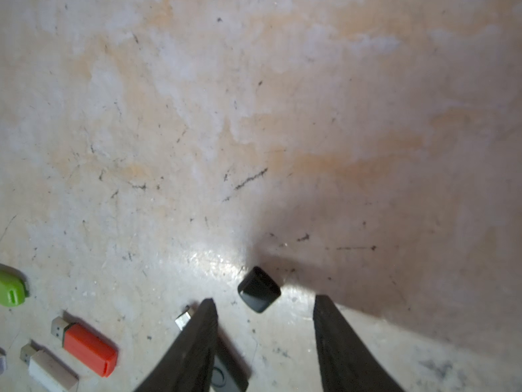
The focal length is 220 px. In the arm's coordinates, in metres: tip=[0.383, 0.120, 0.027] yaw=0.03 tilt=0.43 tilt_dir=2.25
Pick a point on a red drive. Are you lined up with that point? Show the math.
Red drive: at (97, 355)
Going straight down, the gripper lands at: (270, 300)
Offset right in the picture ≈ -0.119 m
Offset up in the picture ≈ -0.059 m
Picture right, in the arm's axes = (cos(yaw), sin(yaw)) = (cos(0.03), sin(0.03)) = (1.000, 0.030)
Picture up, in the arm's axes = (-sin(yaw), cos(yaw)) = (-0.030, 1.000)
Move = offset right × picture right + offset up × picture up = -0.119 × (1.000, 0.030) + (-0.059) × (-0.030, 1.000) = (-0.117, -0.063) m
Goal = tip + move = (0.383, 0.120) + (-0.117, -0.063) = (0.266, 0.057) m
Length of the move = √((-0.117)² + (-0.063)²) = 0.133 m
Lined up (within 0.02 m)? 0.133 ≥ 0.02, so no
